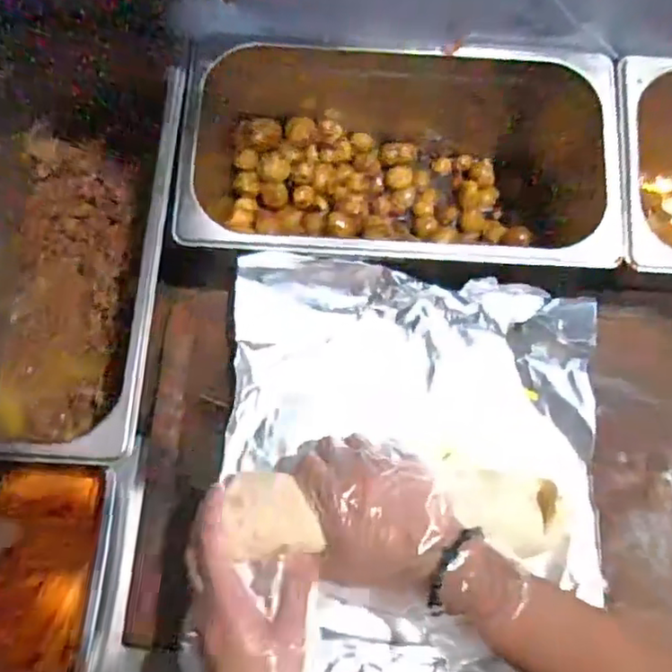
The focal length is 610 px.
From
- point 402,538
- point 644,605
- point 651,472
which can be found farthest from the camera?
point 651,472

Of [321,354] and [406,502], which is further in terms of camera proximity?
[321,354]

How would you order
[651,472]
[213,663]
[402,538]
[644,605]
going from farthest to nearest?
[651,472] → [644,605] → [402,538] → [213,663]

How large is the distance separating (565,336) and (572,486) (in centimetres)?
12.0

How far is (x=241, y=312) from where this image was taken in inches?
19.53

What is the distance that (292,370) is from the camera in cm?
50.7

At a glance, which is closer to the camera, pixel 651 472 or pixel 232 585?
pixel 232 585

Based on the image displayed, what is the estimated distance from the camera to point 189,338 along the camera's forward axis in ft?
1.693

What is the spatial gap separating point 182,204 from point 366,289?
0.164 meters

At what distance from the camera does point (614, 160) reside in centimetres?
45.0

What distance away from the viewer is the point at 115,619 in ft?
1.601

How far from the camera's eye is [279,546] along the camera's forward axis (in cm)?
42.9

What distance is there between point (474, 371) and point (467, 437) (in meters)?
0.056

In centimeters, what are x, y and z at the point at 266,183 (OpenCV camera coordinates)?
(-6.4, -14.1, 56.2)

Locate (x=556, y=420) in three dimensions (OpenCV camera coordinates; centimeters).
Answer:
(18.1, 6.9, 49.9)

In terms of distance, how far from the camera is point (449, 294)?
500 mm

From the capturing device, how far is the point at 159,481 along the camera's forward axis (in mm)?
490

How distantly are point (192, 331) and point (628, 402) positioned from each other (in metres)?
0.368

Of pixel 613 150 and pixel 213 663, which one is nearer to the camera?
pixel 213 663

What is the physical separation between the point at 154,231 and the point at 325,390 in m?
0.187

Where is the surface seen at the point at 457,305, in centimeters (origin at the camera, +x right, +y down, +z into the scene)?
(10.2, -2.5, 50.9)

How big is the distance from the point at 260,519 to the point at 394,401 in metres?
0.154

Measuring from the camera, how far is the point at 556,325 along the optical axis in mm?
498
